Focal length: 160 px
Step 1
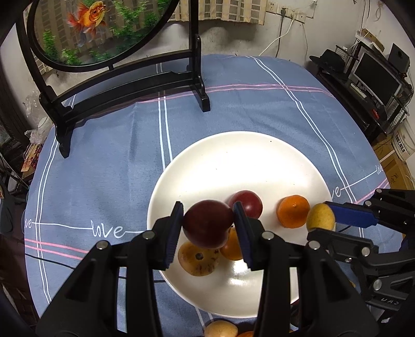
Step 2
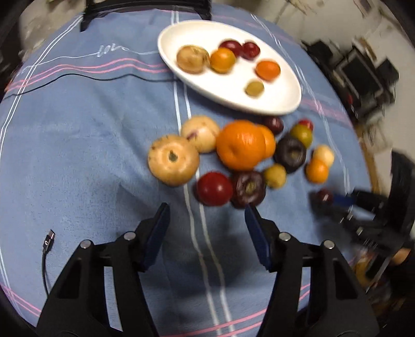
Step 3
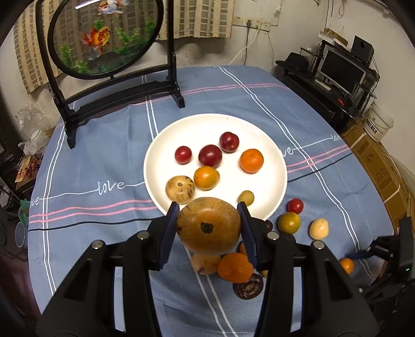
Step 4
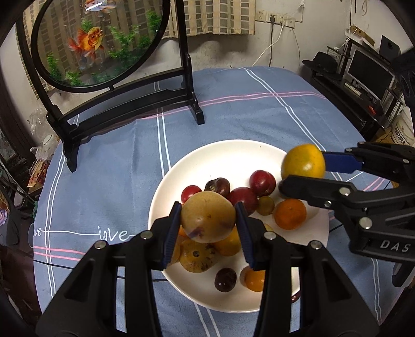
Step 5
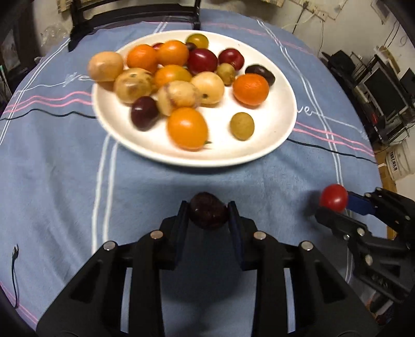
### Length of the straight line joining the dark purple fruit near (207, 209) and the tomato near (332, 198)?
10.9 centimeters

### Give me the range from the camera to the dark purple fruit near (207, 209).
10.6 centimeters

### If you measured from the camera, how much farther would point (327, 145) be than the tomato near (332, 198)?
9.1 centimeters

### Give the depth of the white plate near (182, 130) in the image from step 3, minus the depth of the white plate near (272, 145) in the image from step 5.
19.2 centimeters

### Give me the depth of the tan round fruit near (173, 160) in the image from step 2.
12.9 centimeters

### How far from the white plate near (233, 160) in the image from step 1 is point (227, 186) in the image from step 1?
4.2 centimeters

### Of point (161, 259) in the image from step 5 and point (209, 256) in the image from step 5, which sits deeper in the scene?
point (209, 256) in the image from step 5

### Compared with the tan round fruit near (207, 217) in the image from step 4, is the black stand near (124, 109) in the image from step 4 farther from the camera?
yes

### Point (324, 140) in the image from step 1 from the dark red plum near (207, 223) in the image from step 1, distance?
30.6 centimeters

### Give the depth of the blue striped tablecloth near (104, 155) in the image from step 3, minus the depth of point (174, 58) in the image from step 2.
11.1 centimeters

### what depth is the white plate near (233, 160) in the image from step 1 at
23.6 centimeters

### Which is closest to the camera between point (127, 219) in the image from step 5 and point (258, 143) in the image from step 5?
point (127, 219) in the image from step 5

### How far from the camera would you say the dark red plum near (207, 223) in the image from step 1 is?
10.2 centimeters

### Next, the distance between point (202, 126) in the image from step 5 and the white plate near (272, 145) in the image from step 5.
6.5 centimeters

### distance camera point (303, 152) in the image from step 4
10.4 centimeters

